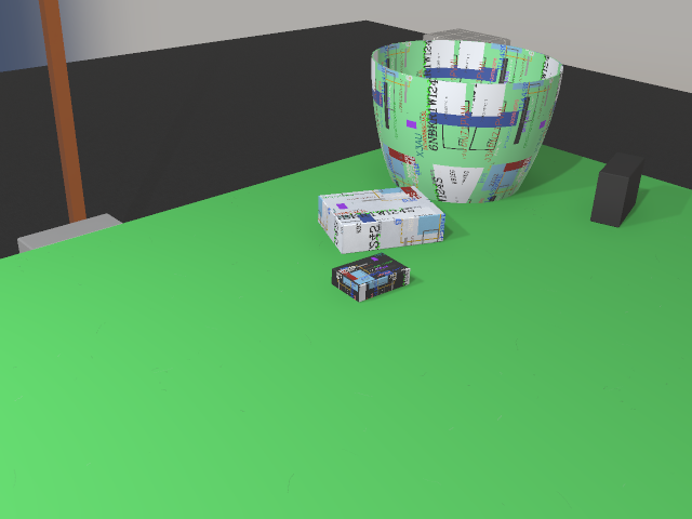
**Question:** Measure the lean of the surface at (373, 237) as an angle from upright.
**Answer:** Around 0 deg

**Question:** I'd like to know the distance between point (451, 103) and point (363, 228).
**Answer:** Around 0.172 metres

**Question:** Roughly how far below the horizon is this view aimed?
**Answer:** Around 27 deg

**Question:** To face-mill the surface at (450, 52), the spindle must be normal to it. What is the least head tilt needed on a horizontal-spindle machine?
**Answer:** Around 2 deg

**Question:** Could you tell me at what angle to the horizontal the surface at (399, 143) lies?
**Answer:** Around 77 deg

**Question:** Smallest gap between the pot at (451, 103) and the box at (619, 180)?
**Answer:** Around 0.078 metres

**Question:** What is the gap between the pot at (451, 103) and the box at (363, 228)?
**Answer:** Around 0.033 metres

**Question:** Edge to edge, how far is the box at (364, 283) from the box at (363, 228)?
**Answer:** Around 0.037 metres

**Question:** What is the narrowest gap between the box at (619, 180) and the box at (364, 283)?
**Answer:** Around 0.265 metres

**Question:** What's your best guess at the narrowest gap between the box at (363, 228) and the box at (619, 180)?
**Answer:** Around 0.182 metres

